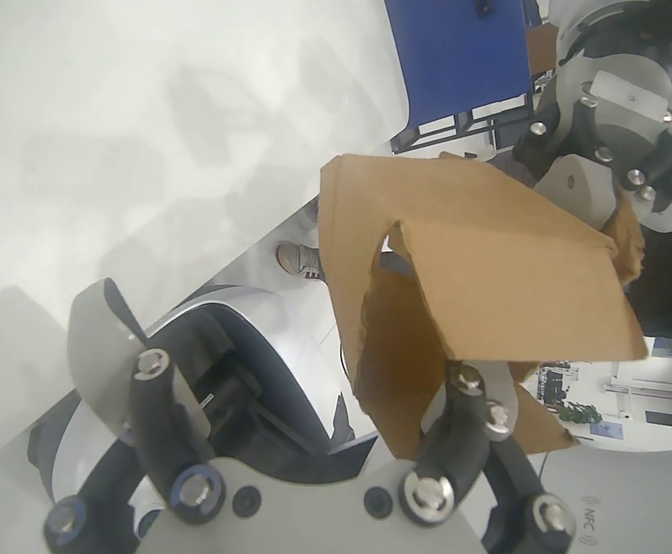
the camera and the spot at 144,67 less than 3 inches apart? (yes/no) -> no
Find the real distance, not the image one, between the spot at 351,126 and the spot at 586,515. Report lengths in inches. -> 18.0
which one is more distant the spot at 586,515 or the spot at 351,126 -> spot at 351,126
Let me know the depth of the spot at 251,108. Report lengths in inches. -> 10.6
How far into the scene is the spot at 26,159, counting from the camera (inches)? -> 5.7
